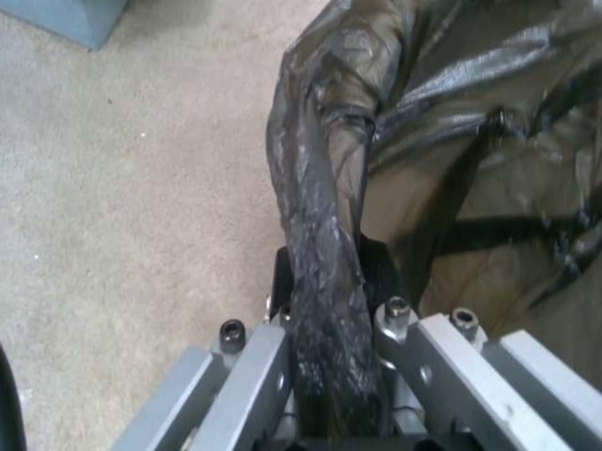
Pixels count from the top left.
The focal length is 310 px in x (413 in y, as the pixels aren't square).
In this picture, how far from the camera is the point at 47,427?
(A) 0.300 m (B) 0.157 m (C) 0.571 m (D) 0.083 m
A
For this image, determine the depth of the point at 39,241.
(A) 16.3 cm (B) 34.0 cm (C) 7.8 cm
B
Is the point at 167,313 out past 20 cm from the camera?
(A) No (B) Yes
B
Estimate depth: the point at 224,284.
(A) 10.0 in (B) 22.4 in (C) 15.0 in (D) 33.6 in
C
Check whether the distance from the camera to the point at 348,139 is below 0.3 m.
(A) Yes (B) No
A
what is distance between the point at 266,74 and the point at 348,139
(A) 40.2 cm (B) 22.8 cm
A
